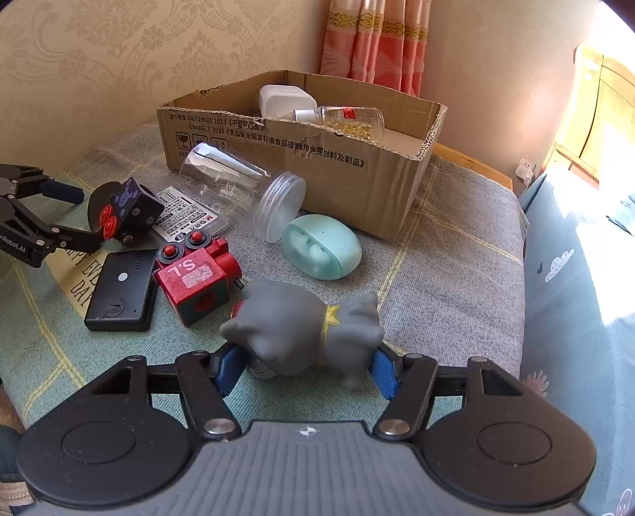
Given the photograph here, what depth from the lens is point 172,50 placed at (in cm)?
36.0

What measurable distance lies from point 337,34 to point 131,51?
620 mm

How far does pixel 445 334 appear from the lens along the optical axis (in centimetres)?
18.1

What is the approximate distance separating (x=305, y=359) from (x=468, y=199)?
0.287 metres

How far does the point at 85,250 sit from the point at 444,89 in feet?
4.648

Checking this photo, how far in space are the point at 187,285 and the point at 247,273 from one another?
0.053 metres

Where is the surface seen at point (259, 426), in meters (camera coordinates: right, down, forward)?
(-0.010, 0.033, 0.057)

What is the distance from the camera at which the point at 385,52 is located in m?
0.758

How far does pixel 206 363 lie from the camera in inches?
3.82

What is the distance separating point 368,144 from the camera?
17.8 cm

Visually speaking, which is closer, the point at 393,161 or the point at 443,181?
the point at 393,161

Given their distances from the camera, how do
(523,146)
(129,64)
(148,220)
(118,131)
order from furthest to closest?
(523,146) → (118,131) → (129,64) → (148,220)

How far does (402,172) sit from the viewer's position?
0.179 metres

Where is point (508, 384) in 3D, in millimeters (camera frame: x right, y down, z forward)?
(59, 33, 67)

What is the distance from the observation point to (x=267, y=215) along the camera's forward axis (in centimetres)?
19.1

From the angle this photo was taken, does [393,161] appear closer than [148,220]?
Yes

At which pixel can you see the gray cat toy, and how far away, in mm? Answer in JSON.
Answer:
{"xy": [301, 329], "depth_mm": 117}

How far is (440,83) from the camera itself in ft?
3.371
